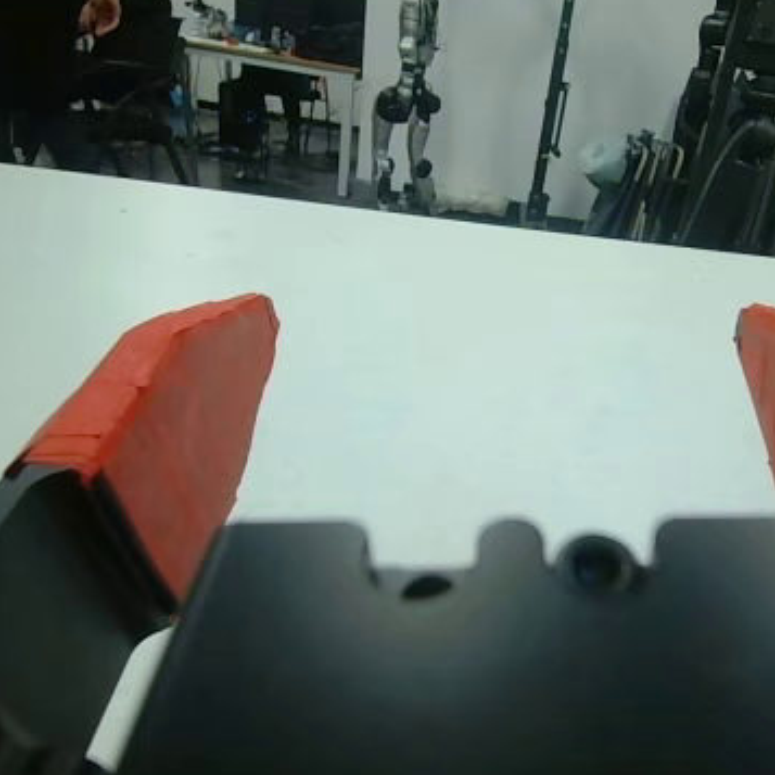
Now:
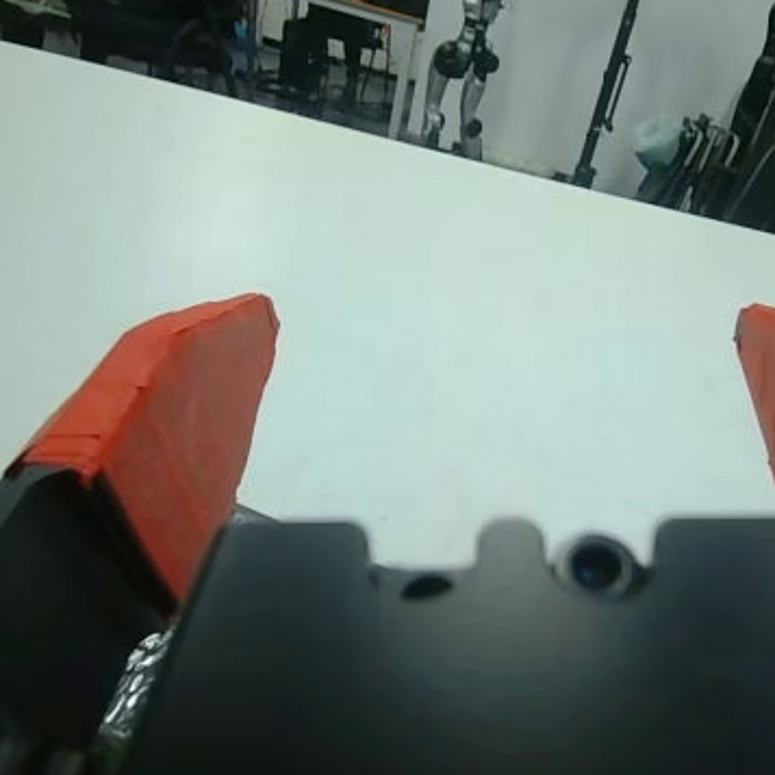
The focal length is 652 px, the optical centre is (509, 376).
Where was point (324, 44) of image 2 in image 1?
[261, 101]
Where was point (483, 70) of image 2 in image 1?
[425, 111]
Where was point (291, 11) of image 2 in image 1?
[225, 73]
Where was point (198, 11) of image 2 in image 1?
[132, 84]
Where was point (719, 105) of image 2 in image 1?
[658, 120]
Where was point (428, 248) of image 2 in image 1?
[428, 324]
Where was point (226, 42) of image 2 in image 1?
[163, 110]
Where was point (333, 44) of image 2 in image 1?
[270, 100]
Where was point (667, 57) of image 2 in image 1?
[603, 80]
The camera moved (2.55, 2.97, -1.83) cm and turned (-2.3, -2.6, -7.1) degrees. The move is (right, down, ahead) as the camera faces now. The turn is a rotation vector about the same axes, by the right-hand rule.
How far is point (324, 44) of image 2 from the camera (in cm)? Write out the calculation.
In image 1: (261, 101)
Lens distortion: small
Without the rotation = (261, 101) rotated by (2.3, 2.6, 7.1) degrees = (327, 47)
Disparity in x = 327 - 324 = 3 px, too small to triangulate
Estimated depth ≈ 322.7 cm
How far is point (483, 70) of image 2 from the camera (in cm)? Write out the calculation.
In image 1: (425, 111)
Lens distortion: small
Without the rotation = (425, 111) rotated by (2.3, 2.6, 7.1) degrees = (489, 74)
Disparity in x = 489 - 483 = 6 px, too small to triangulate
Estimated depth ≈ 264.8 cm
